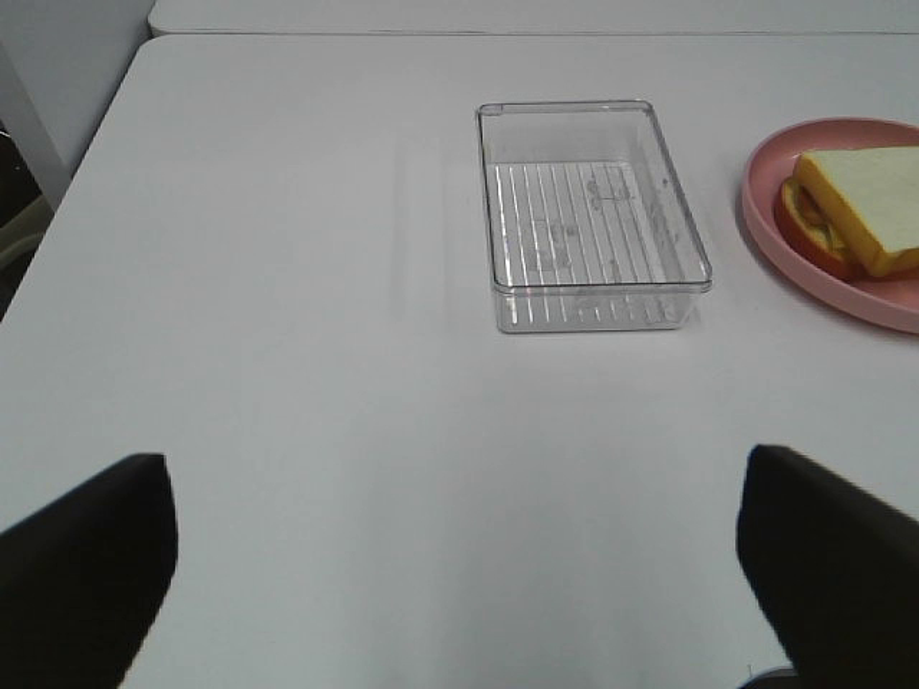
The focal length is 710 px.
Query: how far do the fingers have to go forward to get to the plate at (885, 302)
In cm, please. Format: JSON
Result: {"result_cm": 30.9}
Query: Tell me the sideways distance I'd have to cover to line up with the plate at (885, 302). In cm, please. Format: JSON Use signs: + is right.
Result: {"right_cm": 26.8}
